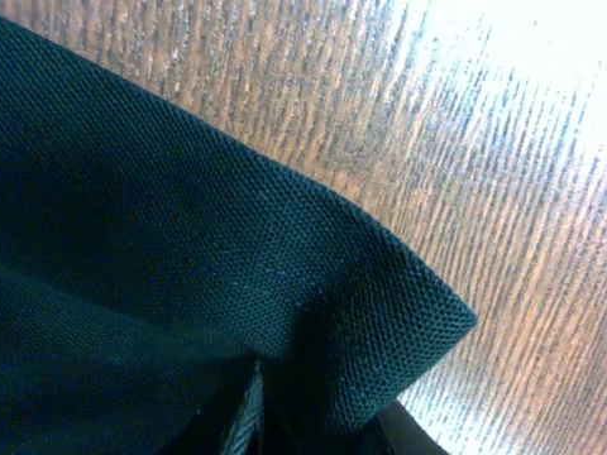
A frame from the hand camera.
Operator: From this vantage point, how far off is the cloth at (x=90, y=253) in centimetres? Leave out the unit.
Robot: 8.3
Operator: What's the straight distance from the surface at (x=350, y=345) over to the cloth at (x=90, y=253) in centimetres? Leave out the unit.
Robot: 5.5
Operator: Check which of the surface at (x=89, y=68) and the surface at (x=129, y=386) is farther from the camera.
Robot: surface at (x=129, y=386)
Operator: Is the camera more than 6cm away from the surface at (x=405, y=210)? Answer yes or no.
Robot: yes
Operator: Quick one: depth of the surface at (x=380, y=205) in centimetres? Leave out the unit.
Robot: 8.5
Operator: Tell me the distance from the camera to the surface at (x=350, y=345). I need it in centimetres. Leave out the unit.
Robot: 7.7
Operator: Please report the distance between the lens and the surface at (x=201, y=190). I need it in centimetres. Leave out the unit.
Robot: 7.9
